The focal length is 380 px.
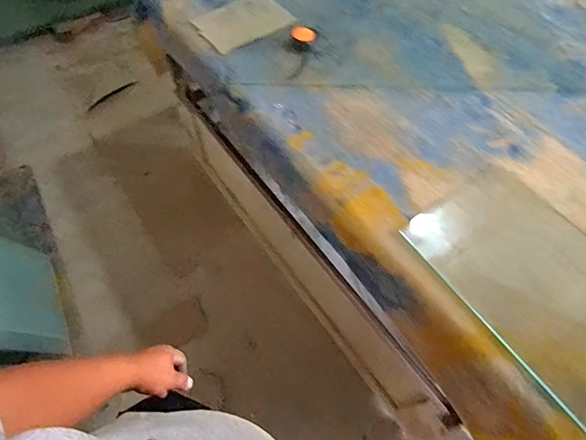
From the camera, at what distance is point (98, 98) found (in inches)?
88.58

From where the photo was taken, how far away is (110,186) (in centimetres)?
196.9

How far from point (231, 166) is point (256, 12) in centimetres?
61.4

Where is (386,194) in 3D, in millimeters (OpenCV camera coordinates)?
(202, -58, 847)

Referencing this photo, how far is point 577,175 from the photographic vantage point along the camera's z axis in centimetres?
90.0

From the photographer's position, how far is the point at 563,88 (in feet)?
3.408

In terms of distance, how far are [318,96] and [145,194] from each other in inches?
52.35

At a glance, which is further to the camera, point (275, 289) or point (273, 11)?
point (275, 289)

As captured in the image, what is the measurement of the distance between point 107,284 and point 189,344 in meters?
0.536

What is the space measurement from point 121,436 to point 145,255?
5.290 ft

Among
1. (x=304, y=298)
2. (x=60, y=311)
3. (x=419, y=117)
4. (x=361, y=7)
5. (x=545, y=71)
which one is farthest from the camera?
(x=60, y=311)

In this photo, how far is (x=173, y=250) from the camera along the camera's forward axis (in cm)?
187.9

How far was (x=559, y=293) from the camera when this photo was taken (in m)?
0.803

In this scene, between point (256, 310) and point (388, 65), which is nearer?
point (388, 65)

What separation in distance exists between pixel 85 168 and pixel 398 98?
169.6 cm

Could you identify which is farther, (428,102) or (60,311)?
(60,311)

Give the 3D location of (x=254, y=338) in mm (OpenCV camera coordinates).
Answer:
(-169, 500, 1660)

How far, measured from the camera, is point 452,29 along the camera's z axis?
113.1cm

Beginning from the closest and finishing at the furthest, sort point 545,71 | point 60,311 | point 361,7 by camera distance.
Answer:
1. point 545,71
2. point 361,7
3. point 60,311

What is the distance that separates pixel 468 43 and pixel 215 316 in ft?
4.476

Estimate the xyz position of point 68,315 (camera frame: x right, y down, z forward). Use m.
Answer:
(-1.030, 0.435, 1.734)

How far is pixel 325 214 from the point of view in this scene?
0.857m

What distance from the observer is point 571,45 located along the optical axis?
3.583ft
